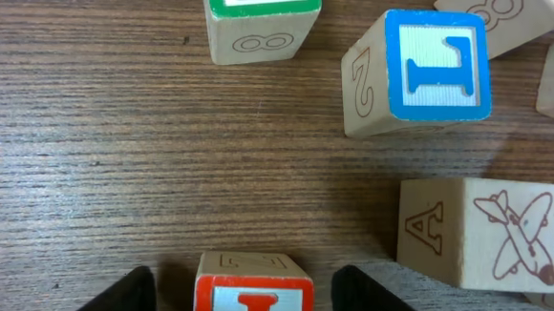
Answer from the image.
Sweeping upward from the bottom border of the picture, would the aeroplane @ 478,234 be reached after the green-topped cube @ 261,29?
no
In photo terms, if a rope tied to the blue-framed cube @ 430,72 is pulled leftwards, does the blue-framed cube @ 430,72 move toward the centre or away from the centre?
toward the centre
Suppose the blue-framed cube @ 430,72 slid a tiny bit left within the picture. Would its on-screen distance from the green-topped cube @ 261,29 grow?
no
In a frame centered on the aeroplane @ 478,234 with image x pointing right, is the x coordinate of the green-topped cube @ 261,29 negative or positive?
negative
